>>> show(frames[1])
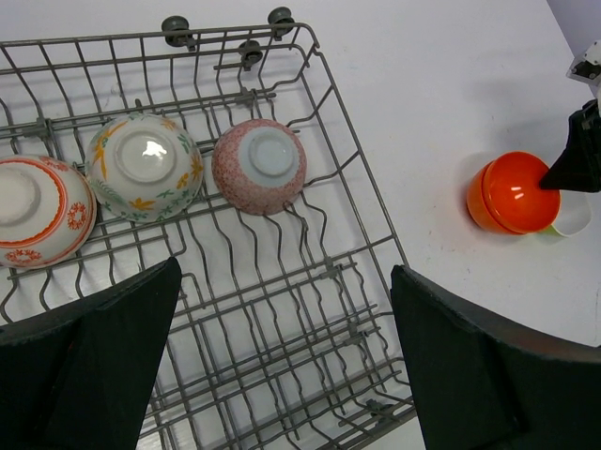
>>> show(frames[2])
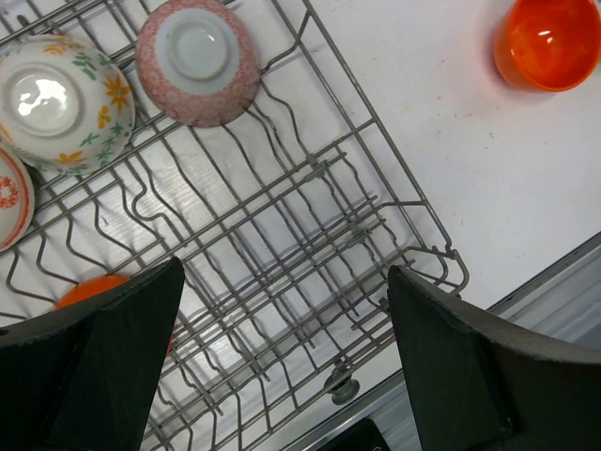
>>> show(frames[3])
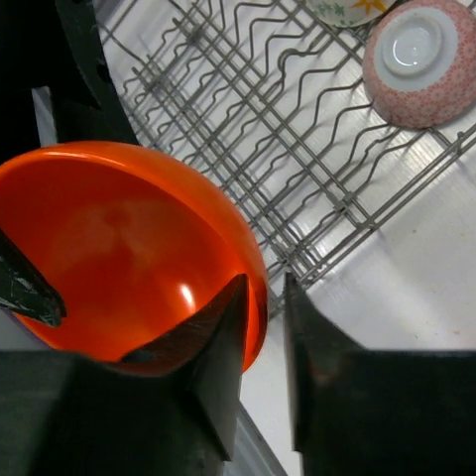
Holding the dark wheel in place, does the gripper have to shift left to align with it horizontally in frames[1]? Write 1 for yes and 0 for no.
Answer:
1
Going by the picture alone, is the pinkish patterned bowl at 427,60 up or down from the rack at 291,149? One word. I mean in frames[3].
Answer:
up
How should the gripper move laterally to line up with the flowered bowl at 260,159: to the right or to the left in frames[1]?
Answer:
left
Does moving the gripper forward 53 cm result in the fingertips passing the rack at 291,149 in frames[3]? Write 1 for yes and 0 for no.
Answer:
1
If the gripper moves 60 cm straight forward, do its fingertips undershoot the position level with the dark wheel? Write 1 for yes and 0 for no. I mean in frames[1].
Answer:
0
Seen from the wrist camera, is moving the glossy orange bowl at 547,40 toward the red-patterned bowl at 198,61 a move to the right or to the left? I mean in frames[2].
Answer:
left
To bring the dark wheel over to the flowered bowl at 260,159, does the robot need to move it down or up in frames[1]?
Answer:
down
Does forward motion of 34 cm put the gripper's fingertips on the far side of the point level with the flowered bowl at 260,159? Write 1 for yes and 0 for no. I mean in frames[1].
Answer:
1
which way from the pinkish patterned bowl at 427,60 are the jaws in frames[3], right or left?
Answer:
left
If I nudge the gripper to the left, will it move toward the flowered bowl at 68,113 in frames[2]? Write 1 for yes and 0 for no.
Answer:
1
